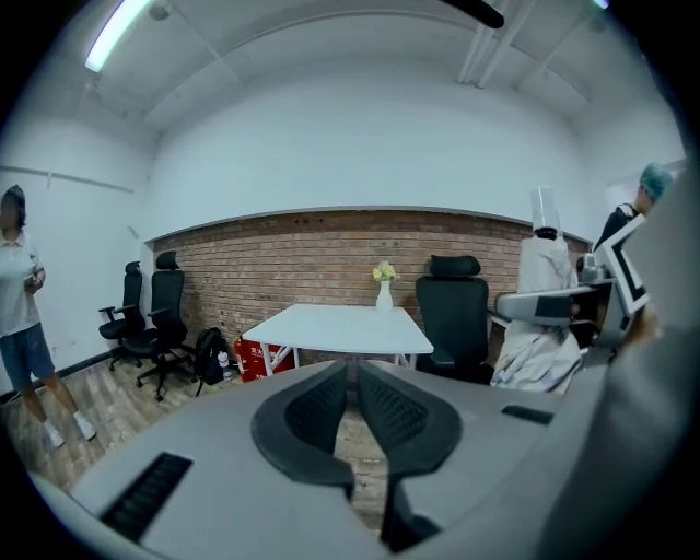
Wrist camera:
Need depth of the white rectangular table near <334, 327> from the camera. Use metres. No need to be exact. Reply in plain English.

Depth: 0.79 m.

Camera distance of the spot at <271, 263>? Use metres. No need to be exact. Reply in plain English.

1.24 m from the camera.

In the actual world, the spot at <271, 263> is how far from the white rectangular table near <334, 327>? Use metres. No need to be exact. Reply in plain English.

Best guess: 0.80 m.

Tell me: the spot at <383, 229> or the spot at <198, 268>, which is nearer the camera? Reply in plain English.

That's the spot at <383, 229>.

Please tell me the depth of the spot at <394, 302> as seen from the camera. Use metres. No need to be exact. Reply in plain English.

About 1.17 m from the camera.

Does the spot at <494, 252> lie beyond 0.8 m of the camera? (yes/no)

Yes.

